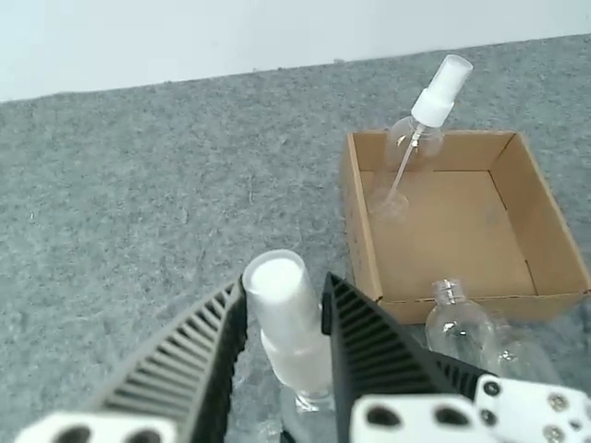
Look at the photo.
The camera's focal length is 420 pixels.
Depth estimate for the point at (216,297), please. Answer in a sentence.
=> The point at (216,297) is at a depth of 11.7 centimeters.
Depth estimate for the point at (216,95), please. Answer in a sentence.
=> The point at (216,95) is at a depth of 42.4 centimeters.
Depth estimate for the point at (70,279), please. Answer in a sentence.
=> The point at (70,279) is at a depth of 31.8 centimeters.
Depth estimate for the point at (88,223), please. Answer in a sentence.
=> The point at (88,223) is at a depth of 34.3 centimeters.
